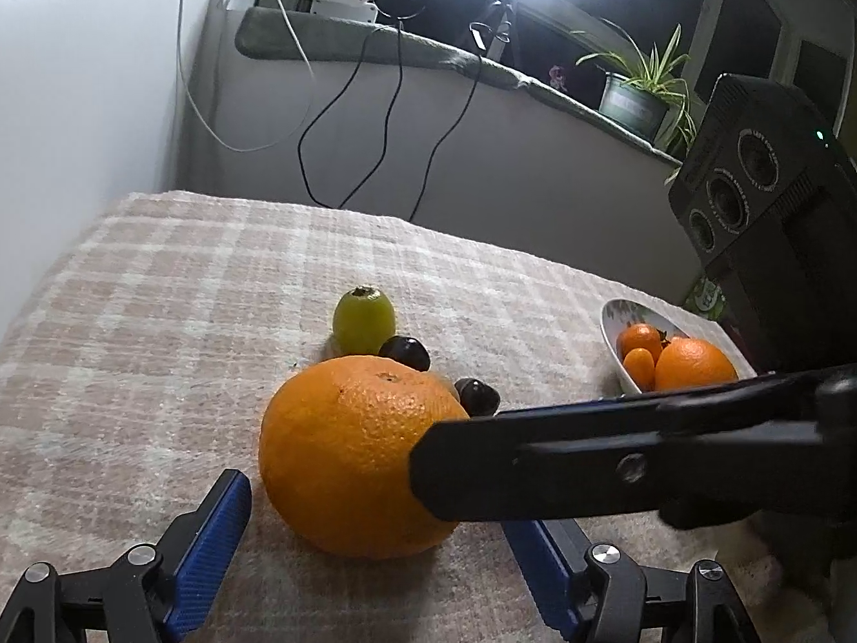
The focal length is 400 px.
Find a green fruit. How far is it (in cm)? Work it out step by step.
Pixel: (365, 317)
Endpoints: (332, 321), (394, 319)
Span in pixels = √((394 - 332)² + (321 - 319)²) = 62 px
Actual span ≈ 3.1 cm
Distance = focal length · actual span / span in pixels = 400 · 3.1 / 62 = 20.0 cm
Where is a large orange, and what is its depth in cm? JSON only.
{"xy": [343, 425], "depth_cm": 10.2}
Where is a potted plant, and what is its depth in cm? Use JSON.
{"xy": [641, 95], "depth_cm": 49.8}
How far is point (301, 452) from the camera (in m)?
0.10
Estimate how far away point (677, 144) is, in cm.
48.0
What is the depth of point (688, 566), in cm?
14.6
